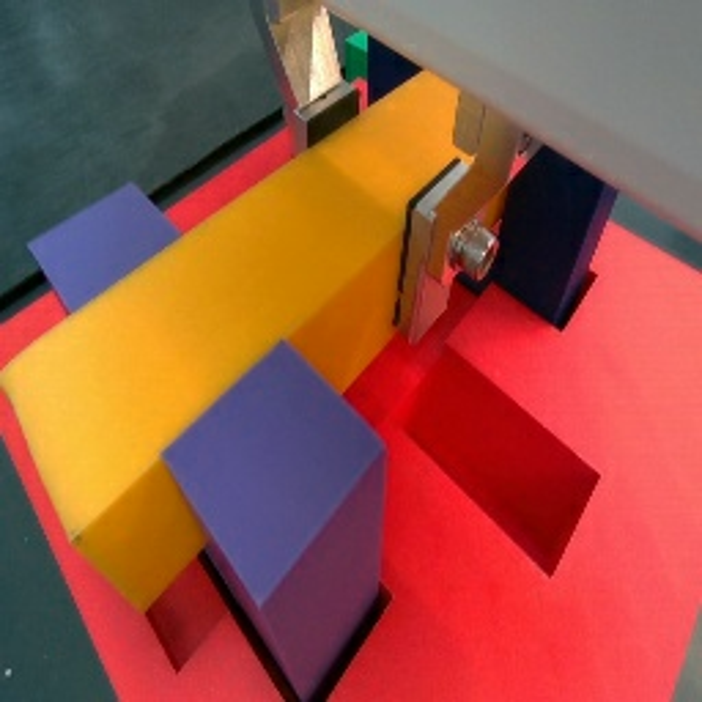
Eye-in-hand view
[INFO] closer to viewer the point at (281,541) vs the point at (97,78): the point at (281,541)
[INFO] the point at (398,549) vs the point at (75,662) nearer: the point at (398,549)
[INFO] far object the point at (547,681) vs the point at (26,451): the point at (26,451)
[INFO] the point at (248,333) depth value: 9.2 cm
